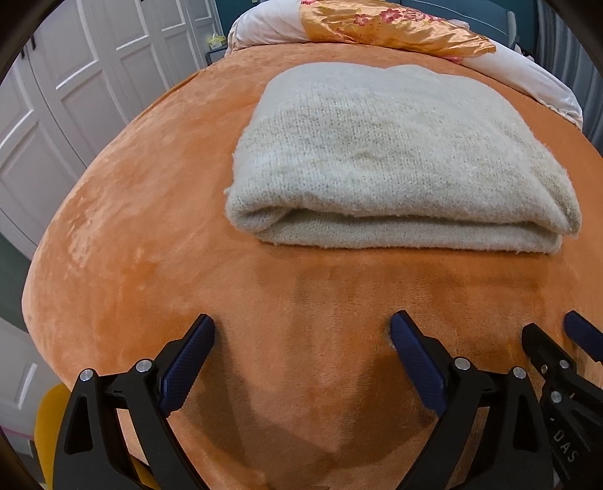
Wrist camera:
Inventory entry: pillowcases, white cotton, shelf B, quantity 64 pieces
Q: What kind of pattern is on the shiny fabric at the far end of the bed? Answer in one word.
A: Floral
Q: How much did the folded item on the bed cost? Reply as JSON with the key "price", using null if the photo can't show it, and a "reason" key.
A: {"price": null, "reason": "The photo doesn't show what it cost."}
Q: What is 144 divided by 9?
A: It's 16
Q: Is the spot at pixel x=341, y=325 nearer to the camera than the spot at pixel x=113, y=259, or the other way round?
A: The spot at pixel x=341, y=325.
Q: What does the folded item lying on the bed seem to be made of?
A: It seems to be made of a soft, fuzzy knitted fabric.
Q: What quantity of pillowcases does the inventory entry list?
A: The entry lists 64 pieces.
